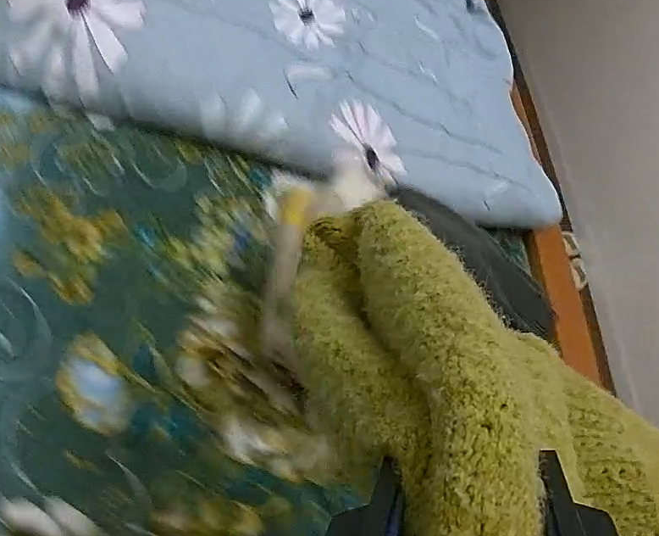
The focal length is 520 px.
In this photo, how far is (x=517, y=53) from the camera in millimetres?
2488

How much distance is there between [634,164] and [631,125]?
185mm

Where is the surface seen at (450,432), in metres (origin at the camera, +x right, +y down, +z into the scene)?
(0.023, 0.032, 0.095)

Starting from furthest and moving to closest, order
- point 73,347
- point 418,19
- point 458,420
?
point 418,19
point 73,347
point 458,420

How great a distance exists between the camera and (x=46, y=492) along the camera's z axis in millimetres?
395

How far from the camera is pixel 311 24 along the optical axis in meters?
0.770

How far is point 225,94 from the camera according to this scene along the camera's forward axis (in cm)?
61.4

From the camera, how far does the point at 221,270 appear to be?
59.0 cm

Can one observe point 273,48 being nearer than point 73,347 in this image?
No

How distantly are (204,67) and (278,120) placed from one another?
0.119m

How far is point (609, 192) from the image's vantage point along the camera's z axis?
6.034ft

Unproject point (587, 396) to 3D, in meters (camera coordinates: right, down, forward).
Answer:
(0.067, 0.033, 0.121)

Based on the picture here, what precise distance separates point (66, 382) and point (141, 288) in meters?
0.128

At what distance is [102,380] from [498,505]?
470mm

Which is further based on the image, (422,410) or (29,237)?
(29,237)

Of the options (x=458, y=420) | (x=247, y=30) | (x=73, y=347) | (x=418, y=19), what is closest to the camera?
(x=458, y=420)

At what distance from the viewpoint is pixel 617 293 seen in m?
1.723

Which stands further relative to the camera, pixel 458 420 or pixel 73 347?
pixel 73 347

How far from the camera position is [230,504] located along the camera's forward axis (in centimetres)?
46.9

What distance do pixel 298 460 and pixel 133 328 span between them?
22.1 cm

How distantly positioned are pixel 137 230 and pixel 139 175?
0.229 feet

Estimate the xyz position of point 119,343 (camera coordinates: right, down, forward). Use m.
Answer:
(-0.217, 0.069, 0.495)

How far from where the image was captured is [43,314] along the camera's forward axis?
46.9 centimetres
